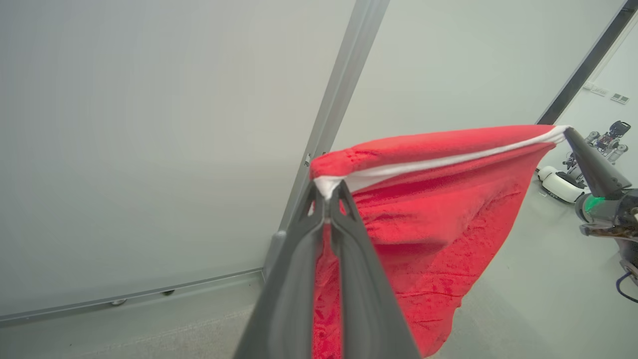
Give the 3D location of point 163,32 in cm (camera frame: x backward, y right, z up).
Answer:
(-33.1, -21.8, 19.6)

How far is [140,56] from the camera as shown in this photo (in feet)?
1.103

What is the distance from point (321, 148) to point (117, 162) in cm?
40.1

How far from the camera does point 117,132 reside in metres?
0.383

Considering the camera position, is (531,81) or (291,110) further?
(531,81)

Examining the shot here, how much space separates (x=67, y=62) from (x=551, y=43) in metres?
1.189

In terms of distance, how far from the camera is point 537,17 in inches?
25.23

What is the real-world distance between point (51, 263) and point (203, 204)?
320 millimetres

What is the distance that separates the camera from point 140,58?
337mm

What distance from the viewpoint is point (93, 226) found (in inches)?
18.15

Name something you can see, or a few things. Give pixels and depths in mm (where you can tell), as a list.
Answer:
- metal post (344, 85): 511 mm
- garment (439, 209)

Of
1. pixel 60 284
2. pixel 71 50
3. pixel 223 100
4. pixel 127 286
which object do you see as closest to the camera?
pixel 71 50

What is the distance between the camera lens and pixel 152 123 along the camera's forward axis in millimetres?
398

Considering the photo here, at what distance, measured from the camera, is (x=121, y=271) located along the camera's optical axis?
55.2cm

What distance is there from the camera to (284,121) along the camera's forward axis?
1.643 feet

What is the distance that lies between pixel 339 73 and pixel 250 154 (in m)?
0.248

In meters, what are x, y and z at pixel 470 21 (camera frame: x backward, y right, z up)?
(-0.555, 0.357, 0.356)

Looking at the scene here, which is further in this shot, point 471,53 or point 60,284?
point 471,53
